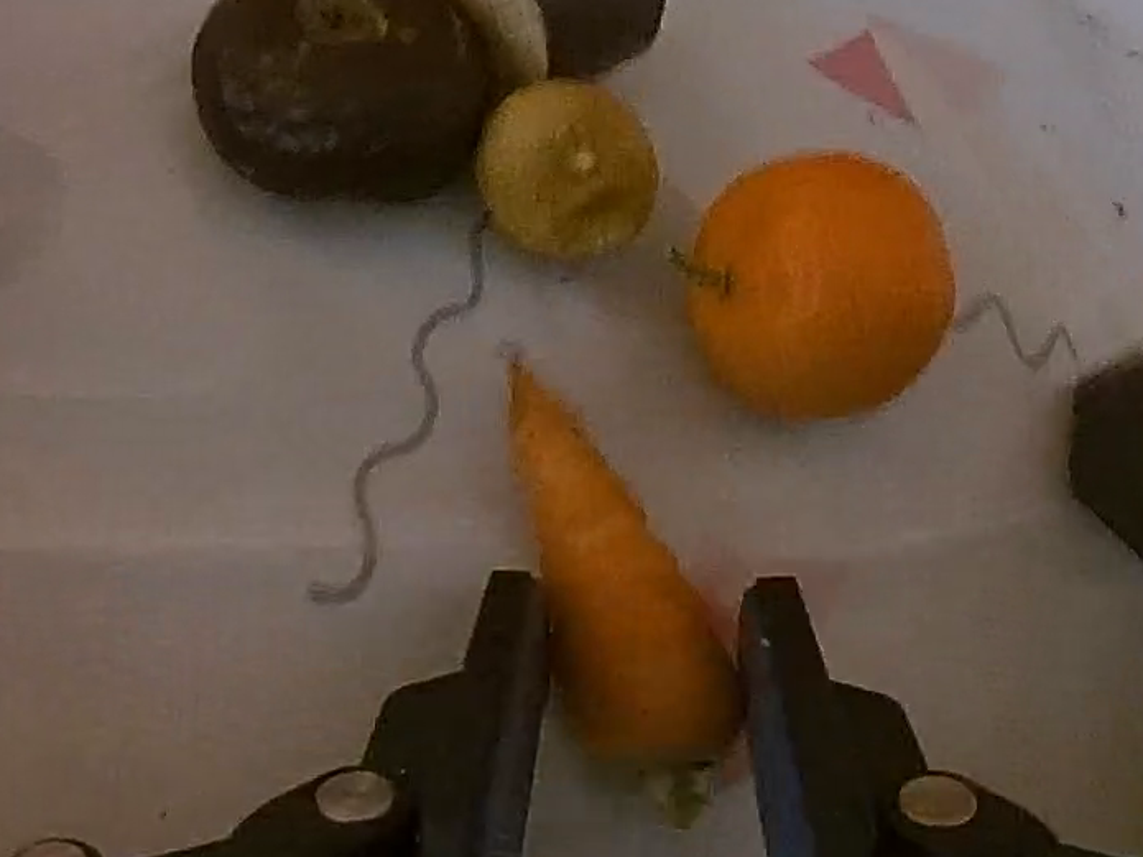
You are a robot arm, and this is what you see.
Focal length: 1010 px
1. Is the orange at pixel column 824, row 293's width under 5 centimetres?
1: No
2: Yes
2
